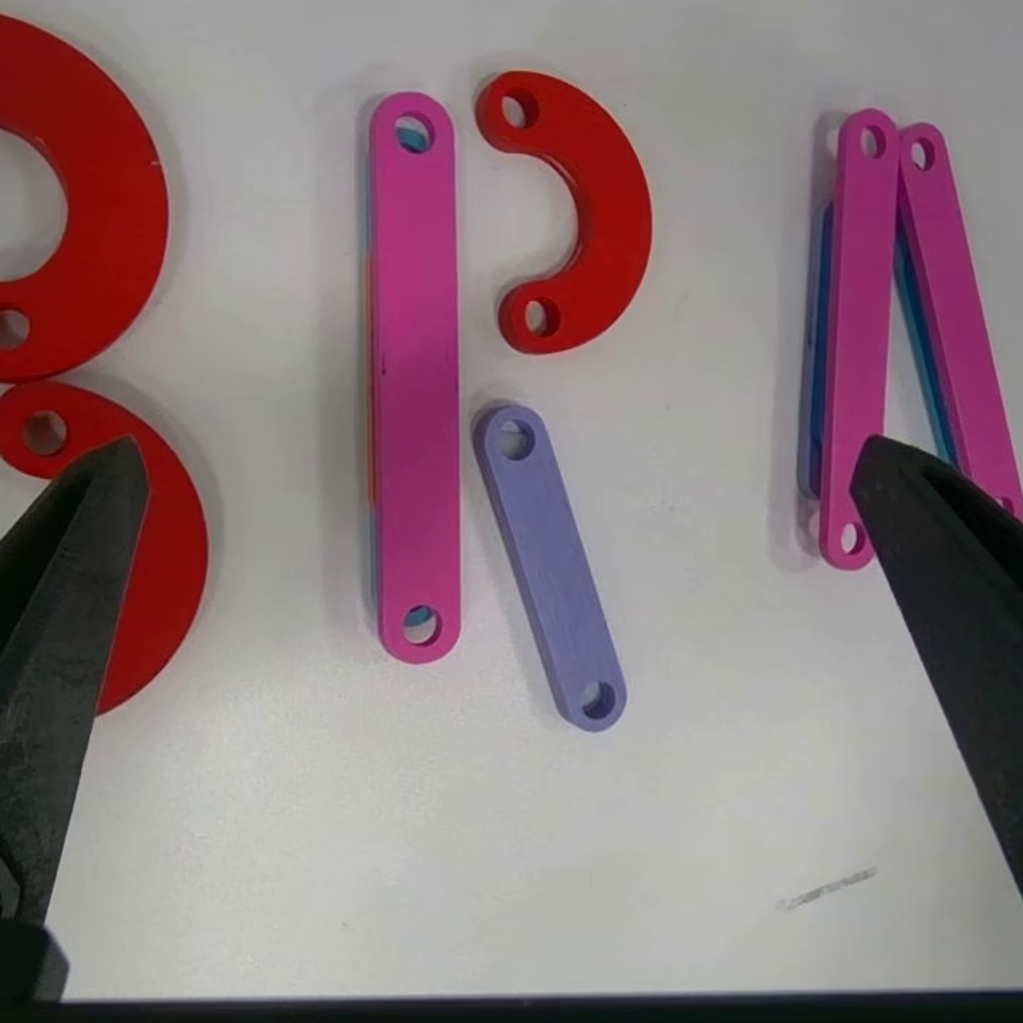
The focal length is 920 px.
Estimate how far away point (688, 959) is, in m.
0.260
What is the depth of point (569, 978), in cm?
24.6
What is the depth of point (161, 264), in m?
0.193
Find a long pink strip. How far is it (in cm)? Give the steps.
Position in the image: (864, 168)
Opposite edges: (844, 569), (870, 108)
Size in the image = √((870 − 844)² + (569 − 108)²) = 462 px
Real size ≈ 13.1 cm
Depth = focal length × real size ÷ size in the image = 920 × 13.1 ÷ 462 = 26.1 cm
